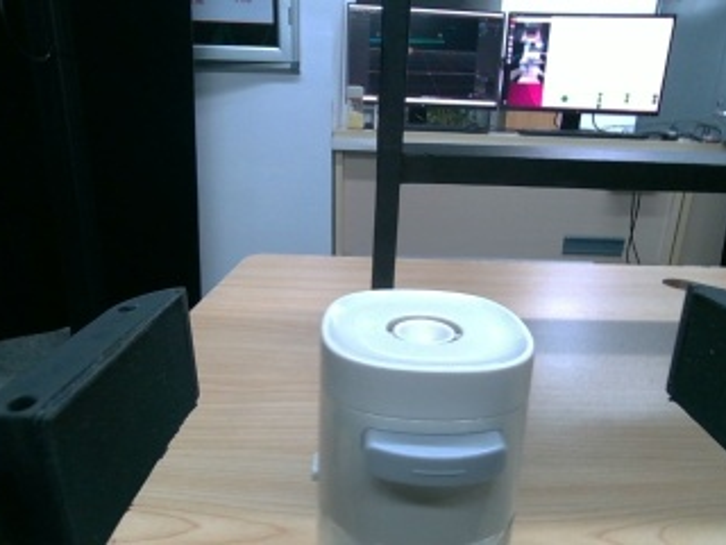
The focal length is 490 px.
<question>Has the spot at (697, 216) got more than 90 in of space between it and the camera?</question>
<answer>no</answer>
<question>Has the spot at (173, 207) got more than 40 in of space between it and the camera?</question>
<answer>yes</answer>
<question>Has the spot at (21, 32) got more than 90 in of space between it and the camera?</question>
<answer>no</answer>
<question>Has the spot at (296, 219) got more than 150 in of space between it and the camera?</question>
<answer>no</answer>
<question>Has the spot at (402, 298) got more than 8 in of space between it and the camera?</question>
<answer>no</answer>
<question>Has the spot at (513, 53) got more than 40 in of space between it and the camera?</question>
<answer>yes</answer>
